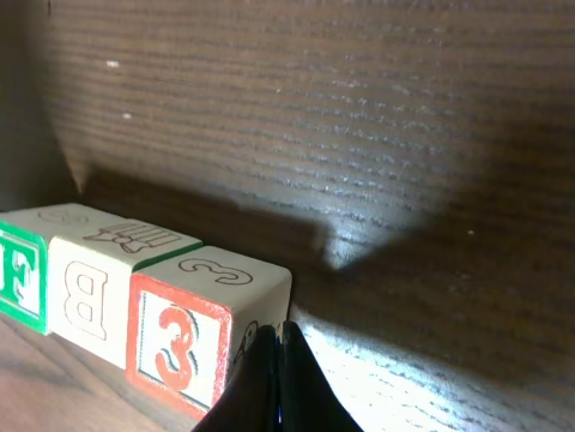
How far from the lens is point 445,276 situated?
91 mm

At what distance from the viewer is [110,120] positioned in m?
0.13

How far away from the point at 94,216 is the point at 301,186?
70 mm

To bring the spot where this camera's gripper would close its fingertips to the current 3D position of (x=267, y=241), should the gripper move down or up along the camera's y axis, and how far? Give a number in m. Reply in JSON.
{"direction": "up", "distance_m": 0.027}

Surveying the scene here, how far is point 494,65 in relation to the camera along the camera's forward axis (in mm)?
81

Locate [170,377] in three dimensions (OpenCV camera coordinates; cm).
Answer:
(-2.7, 3.7, 8.9)

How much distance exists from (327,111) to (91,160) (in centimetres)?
8.9

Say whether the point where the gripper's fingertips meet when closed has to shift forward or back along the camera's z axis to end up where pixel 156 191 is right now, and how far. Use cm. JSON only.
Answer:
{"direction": "forward", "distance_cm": 3.0}

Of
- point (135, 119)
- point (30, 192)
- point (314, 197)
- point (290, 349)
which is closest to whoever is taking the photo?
point (290, 349)

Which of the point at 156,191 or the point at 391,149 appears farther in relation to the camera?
the point at 156,191

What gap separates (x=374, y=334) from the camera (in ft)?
0.33

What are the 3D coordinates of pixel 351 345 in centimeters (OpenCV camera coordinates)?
(1.7, 3.4, 10.3)

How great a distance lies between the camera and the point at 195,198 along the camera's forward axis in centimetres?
11.8

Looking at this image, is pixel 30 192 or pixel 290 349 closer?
pixel 290 349

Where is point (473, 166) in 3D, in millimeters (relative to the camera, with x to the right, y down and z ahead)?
(40, -11, 85)

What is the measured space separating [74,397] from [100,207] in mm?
87

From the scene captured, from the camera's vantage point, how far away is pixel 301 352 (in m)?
0.08

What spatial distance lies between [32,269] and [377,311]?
0.313ft

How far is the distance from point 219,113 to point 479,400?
9.8 centimetres

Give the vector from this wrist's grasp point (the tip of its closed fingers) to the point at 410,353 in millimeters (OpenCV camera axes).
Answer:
(35, -1, 2)

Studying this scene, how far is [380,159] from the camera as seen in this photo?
9.4 cm

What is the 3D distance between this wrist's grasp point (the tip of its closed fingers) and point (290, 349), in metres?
0.02

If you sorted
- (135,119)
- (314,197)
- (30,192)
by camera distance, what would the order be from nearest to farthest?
(314,197)
(135,119)
(30,192)

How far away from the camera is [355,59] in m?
0.09

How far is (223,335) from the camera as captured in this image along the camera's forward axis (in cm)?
8.2

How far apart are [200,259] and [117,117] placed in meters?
0.06
